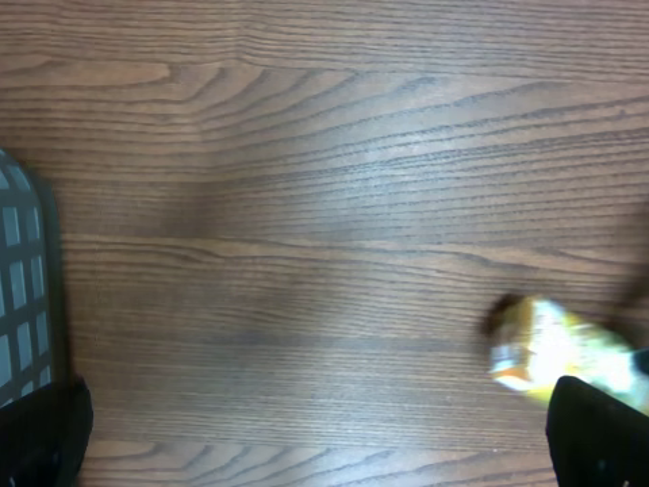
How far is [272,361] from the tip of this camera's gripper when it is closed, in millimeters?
245

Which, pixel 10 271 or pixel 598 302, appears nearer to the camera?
pixel 10 271

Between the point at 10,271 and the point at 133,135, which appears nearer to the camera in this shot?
the point at 10,271

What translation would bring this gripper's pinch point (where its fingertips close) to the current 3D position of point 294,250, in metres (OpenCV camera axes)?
(-0.019, -0.029, 0.226)

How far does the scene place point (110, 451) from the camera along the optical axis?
13.19 inches

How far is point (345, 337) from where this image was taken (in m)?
0.331

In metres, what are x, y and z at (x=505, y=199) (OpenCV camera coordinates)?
(0.131, -0.032, 0.322)

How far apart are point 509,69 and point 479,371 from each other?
0.222 metres

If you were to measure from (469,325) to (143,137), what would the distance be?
275 mm

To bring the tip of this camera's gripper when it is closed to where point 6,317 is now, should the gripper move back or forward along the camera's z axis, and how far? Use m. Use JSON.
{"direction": "forward", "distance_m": 0.135}

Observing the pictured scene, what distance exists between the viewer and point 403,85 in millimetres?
310

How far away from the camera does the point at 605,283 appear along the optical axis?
0.333 metres

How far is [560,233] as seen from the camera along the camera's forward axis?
327mm

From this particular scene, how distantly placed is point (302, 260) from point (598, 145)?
9.04 inches

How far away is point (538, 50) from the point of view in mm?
310

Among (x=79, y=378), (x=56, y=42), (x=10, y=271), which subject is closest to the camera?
(x=10, y=271)

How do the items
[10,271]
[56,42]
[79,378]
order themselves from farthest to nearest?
[79,378] → [56,42] → [10,271]

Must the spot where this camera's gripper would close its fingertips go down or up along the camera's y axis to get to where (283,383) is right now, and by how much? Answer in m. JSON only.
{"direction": "down", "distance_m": 0.073}

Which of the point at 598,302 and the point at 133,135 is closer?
the point at 133,135

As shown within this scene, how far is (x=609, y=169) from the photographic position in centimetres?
32.3

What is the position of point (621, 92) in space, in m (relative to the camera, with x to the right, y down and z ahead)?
(0.211, -0.108, 0.316)

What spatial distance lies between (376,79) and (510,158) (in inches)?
4.41

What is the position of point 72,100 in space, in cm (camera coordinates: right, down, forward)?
(-17.8, -10.1, 30.3)

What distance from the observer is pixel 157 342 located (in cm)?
32.6

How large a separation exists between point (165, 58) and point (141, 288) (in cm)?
16.5

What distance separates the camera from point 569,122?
0.317 metres

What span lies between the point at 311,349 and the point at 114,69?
24.5cm
